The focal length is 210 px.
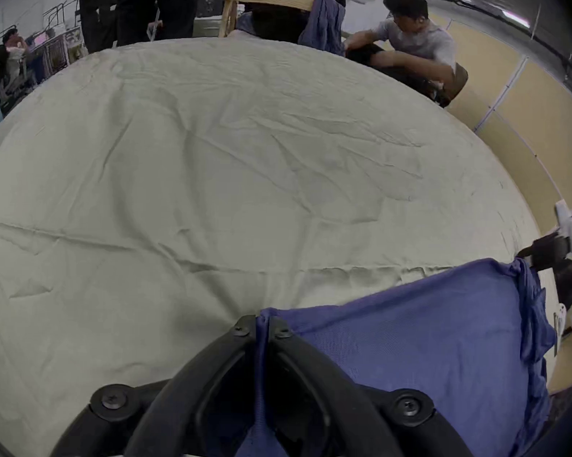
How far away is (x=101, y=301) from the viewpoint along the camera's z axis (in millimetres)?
81

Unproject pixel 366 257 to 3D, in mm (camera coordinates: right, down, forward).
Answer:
(58, 20, 141)

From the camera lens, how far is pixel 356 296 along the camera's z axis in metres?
0.125

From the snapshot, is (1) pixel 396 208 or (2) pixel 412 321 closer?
(2) pixel 412 321

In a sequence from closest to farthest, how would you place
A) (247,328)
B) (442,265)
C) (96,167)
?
(247,328), (96,167), (442,265)

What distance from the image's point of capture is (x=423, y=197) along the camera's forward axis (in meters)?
0.202

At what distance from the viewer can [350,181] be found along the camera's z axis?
0.586ft

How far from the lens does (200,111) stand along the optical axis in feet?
0.607

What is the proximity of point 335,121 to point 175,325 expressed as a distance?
0.266 metres

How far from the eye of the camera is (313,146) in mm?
192

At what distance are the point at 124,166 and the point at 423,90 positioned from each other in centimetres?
139.8

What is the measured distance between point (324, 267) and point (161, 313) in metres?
0.101

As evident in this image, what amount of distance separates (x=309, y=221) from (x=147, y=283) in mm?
111

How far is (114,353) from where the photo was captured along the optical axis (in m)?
0.071

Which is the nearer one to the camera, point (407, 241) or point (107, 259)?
point (107, 259)

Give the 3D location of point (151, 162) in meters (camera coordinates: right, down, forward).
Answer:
(-0.107, -0.054, 0.138)

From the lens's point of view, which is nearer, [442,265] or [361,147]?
[442,265]

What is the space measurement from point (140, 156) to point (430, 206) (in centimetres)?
29.5

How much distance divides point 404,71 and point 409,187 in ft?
3.563

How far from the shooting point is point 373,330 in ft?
0.379

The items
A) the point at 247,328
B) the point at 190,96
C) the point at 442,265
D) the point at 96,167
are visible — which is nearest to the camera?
the point at 247,328

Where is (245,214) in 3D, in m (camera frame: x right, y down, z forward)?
(-0.027, -0.009, 0.134)

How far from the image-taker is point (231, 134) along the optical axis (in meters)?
0.174
